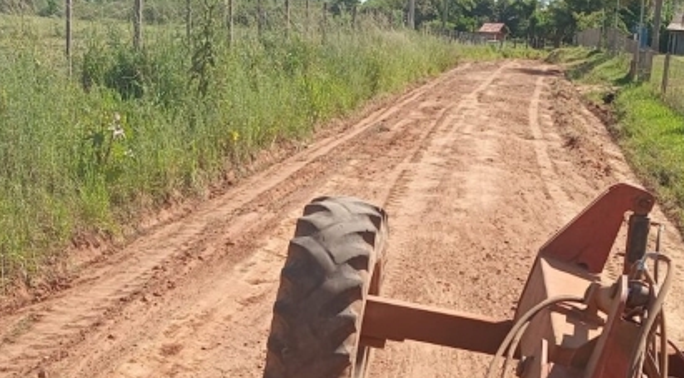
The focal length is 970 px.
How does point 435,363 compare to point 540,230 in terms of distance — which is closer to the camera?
point 435,363

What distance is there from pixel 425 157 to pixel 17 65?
249 inches

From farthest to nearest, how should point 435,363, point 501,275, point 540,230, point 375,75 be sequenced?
point 375,75 → point 540,230 → point 501,275 → point 435,363

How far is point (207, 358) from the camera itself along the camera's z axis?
589 centimetres

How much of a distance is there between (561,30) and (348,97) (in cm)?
5875

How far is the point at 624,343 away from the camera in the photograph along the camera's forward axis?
9.66ft

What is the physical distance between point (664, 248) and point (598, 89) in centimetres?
2037

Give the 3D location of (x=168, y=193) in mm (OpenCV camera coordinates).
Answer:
(-1750, 53, 9889)

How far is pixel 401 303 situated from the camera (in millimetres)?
4263

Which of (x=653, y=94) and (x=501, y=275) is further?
(x=653, y=94)

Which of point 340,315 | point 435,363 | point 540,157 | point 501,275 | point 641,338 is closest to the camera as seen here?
point 641,338

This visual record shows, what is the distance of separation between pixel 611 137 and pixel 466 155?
459cm

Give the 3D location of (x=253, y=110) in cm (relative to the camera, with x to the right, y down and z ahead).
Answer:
(-117, -104, 1303)

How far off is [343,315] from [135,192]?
5873 millimetres

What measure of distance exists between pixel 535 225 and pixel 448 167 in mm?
3384

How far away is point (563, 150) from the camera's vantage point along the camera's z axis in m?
15.2

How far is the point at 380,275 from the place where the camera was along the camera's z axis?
4986 millimetres

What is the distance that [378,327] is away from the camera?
4276mm

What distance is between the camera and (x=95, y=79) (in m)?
11.6

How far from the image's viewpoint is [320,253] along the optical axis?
3988mm

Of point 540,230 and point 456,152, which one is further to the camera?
point 456,152

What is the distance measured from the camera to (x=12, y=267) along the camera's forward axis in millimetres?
6934

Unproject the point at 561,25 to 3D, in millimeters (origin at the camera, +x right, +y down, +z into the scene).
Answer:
(16715, -12379, 73991)
